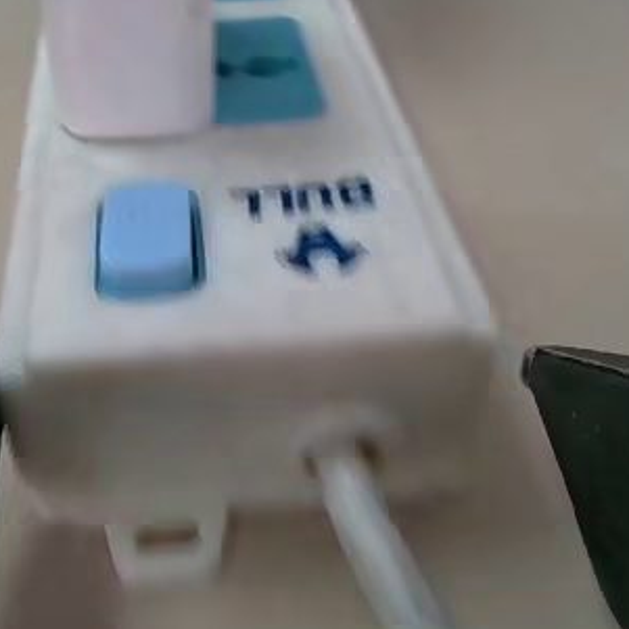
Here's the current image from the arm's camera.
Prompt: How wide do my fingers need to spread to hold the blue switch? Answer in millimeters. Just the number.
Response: 12

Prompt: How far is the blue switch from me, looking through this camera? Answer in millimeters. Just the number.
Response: 95

